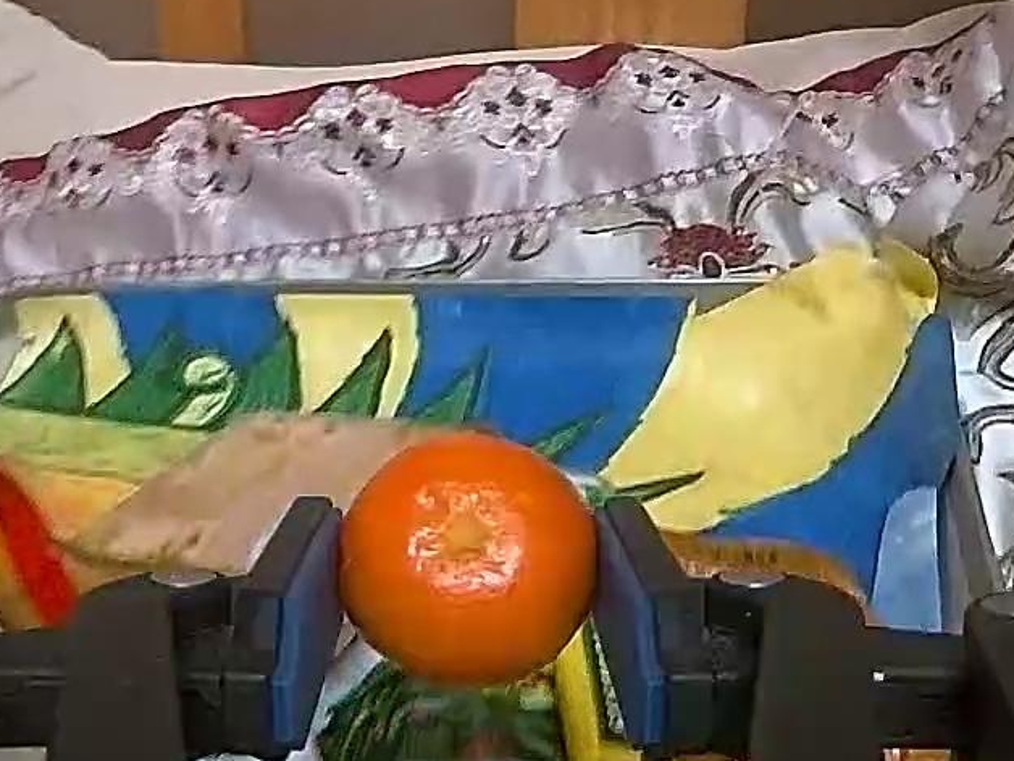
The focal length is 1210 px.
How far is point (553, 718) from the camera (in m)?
0.243
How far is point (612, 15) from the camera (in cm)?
61.0
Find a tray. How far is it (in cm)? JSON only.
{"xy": [536, 354], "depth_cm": 42.3}
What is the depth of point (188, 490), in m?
0.300
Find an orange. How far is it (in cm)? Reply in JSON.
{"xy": [464, 556], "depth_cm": 12.8}
